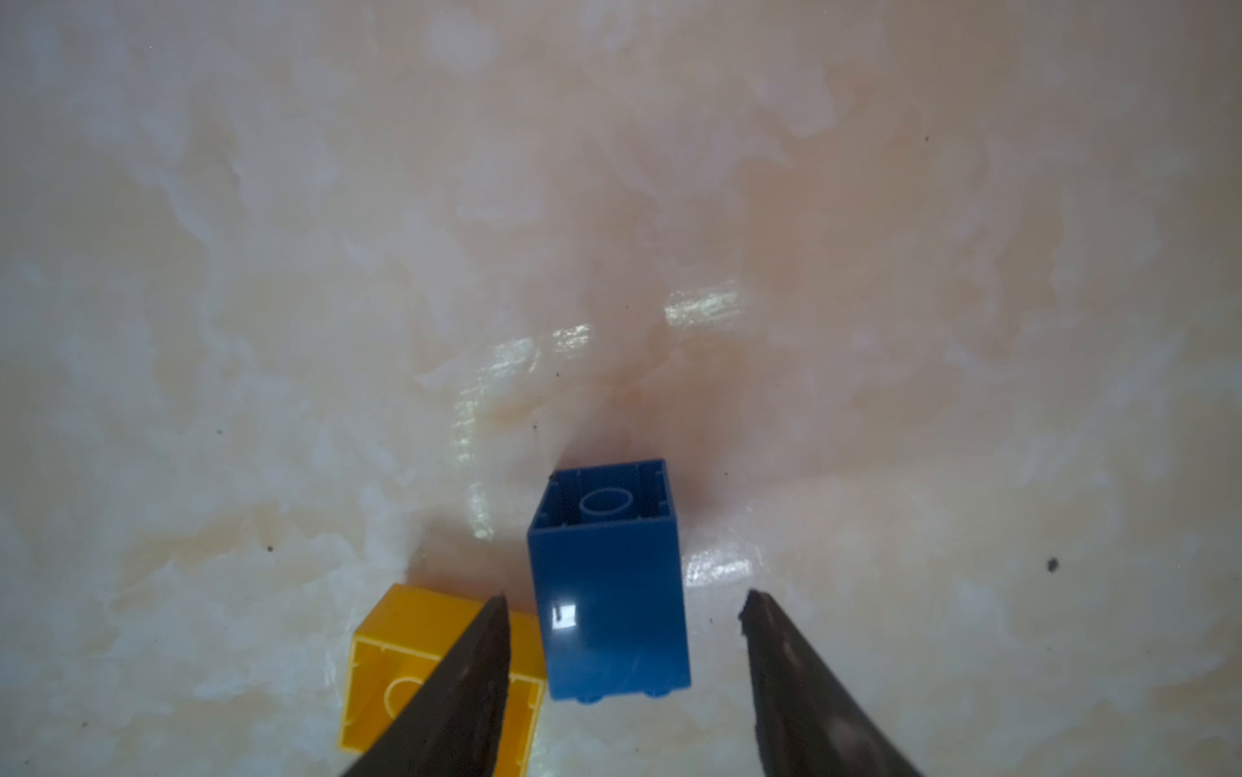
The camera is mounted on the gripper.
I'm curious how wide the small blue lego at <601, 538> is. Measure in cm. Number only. 3.3
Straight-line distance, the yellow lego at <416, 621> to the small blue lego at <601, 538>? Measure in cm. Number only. 5.8
